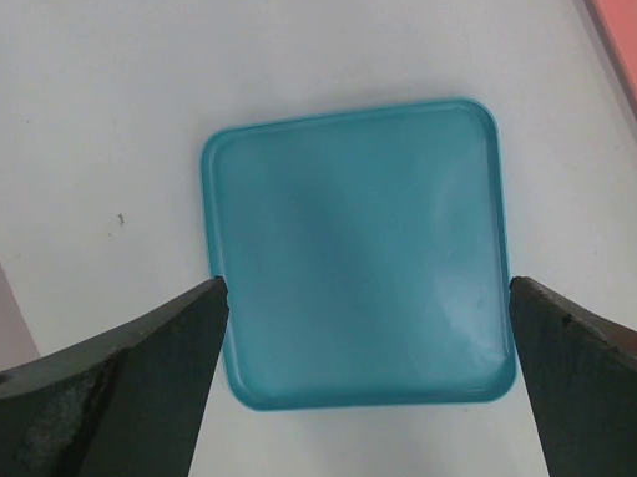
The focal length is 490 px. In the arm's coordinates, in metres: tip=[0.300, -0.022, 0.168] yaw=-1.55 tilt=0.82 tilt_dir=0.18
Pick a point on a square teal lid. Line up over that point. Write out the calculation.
Square teal lid: pixel (355, 223)
Where the gripper would land: (409, 236)
Gap right in the picture ≈ -0.034 m
Gap up in the picture ≈ 0.008 m
Picture right, in the arm's axes = (cos(yaw), sin(yaw)) = (cos(-1.55), sin(-1.55)) = (0.021, -1.000)
Picture up, in the arm's axes = (-sin(yaw), cos(yaw)) = (1.000, 0.021)
Move = gap right · picture right + gap up · picture up = -0.034 · (0.021, -1.000) + 0.008 · (1.000, 0.021) = (0.007, 0.034) m
Goal = tip + move = (0.300, -0.022) + (0.007, 0.034) = (0.307, 0.012) m
Distance to move = √(0.007² + 0.034²) = 0.035 m
Lined up to begin with (within 0.02 m)? 0.035 ≥ 0.02, so no
